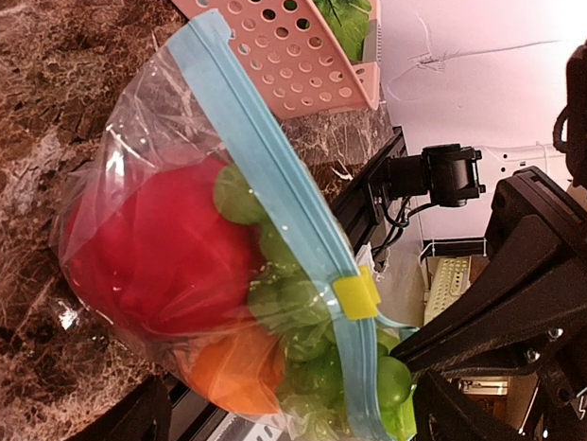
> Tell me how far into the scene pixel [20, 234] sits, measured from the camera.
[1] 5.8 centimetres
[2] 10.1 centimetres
[2] 10.1 centimetres
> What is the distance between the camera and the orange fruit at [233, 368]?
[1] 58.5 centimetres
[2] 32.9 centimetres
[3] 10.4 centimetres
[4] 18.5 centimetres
[3] 10.4 centimetres
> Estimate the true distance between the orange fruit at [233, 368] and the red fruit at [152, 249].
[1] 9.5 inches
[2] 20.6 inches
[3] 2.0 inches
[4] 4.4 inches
[3] 2.0 inches
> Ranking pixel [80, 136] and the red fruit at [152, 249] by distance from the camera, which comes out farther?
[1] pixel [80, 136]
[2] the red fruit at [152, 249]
[1] pixel [80, 136]
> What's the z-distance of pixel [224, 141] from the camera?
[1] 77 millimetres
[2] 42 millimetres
[1] 77 millimetres
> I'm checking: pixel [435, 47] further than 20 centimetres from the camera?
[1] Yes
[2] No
[1] Yes
